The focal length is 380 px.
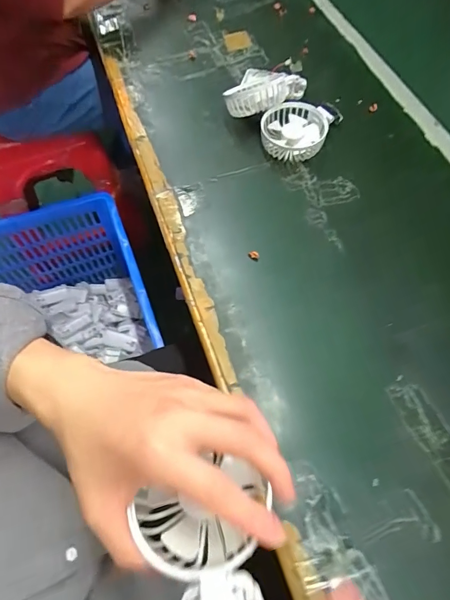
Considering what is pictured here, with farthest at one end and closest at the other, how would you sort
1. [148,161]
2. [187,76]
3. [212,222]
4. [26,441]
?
[187,76] → [148,161] → [212,222] → [26,441]

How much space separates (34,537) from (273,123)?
1.845ft

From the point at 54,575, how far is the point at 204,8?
0.848 m

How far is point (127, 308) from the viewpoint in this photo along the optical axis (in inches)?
43.33

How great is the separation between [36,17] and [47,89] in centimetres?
17.7

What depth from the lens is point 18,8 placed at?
589 millimetres

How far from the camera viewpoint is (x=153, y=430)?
21.5 centimetres

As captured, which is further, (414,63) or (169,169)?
(414,63)

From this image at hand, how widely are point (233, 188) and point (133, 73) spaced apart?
0.290 metres

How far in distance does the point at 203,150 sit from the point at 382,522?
1.604 ft

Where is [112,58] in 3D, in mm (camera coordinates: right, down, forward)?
(-186, -399, 630)

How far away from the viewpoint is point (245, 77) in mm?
588

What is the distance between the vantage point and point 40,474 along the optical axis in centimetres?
37.7

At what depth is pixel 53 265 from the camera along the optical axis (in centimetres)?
101.7

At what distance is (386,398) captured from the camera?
393mm

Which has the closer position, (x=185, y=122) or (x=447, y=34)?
(x=185, y=122)

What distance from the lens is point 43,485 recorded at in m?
0.375

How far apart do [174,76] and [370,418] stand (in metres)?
0.583

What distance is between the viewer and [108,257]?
1073mm

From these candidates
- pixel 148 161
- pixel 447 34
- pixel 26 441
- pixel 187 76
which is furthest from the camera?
pixel 447 34

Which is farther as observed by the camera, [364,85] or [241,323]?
[364,85]

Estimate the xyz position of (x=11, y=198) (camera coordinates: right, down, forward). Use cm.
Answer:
(-52.0, -24.8, 92.7)

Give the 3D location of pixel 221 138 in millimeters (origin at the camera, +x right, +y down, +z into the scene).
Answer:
(-5, -231, 547)
